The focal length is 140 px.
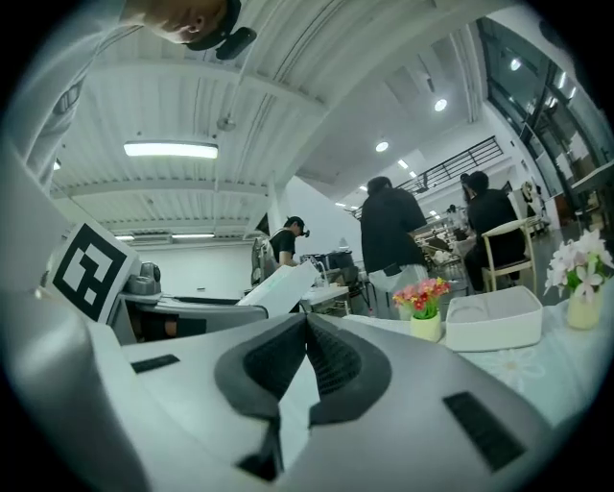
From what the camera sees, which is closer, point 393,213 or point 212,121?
point 393,213

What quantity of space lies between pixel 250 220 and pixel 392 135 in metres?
6.421

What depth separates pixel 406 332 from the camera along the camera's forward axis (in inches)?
15.83

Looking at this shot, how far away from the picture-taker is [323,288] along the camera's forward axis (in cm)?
160.8

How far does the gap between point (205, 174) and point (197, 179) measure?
0.696 ft

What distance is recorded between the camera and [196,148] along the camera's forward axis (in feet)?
3.971

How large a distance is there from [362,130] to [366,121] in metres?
0.394

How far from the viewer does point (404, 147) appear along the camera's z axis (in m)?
5.050

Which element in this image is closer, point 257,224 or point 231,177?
point 231,177

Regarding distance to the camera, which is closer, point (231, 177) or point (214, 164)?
point (214, 164)

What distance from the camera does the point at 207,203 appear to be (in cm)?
283.8

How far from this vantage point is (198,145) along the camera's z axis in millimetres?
1192

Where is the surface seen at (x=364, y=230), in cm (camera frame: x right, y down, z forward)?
(37.4, -8.5, 88.3)

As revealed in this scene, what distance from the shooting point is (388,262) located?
2.285ft

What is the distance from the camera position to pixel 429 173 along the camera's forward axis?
461.9 centimetres

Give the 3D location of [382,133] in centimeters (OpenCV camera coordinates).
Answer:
(306.6, -440.1, 454.9)

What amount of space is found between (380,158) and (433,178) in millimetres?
2591

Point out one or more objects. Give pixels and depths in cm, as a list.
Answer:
- small flower pot (425, 305): 33.0 cm
